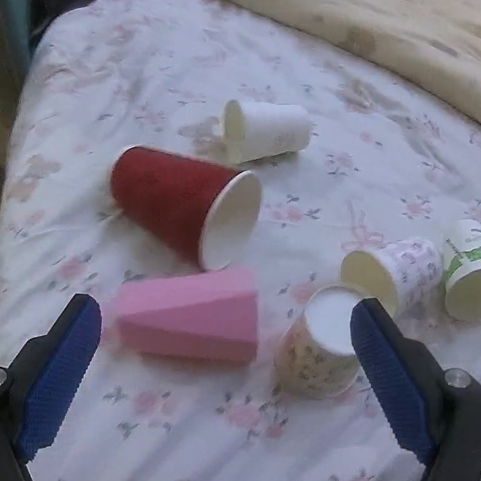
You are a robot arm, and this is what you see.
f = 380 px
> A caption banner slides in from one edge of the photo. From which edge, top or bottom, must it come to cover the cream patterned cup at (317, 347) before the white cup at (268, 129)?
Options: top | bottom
bottom
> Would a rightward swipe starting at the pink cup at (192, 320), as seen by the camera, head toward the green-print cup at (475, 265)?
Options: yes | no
yes
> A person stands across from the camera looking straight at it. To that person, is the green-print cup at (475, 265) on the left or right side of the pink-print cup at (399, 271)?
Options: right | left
left
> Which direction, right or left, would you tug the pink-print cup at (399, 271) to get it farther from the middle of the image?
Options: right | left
right
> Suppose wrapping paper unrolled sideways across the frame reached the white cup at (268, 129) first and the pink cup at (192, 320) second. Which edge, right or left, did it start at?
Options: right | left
right
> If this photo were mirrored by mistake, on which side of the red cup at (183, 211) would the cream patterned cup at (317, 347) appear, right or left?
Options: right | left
left
